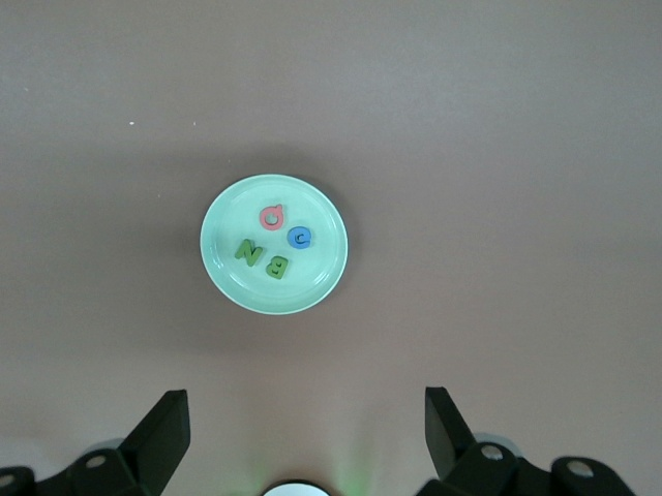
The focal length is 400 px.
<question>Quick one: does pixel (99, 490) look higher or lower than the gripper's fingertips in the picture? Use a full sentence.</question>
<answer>In the picture, pixel (99, 490) appears lower than the gripper's fingertips.</answer>
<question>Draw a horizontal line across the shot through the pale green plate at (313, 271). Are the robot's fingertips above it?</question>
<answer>No.</answer>
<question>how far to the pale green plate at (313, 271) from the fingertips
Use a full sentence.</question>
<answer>From the end effector fingertips to the pale green plate at (313, 271) it is 16.1 in.</answer>
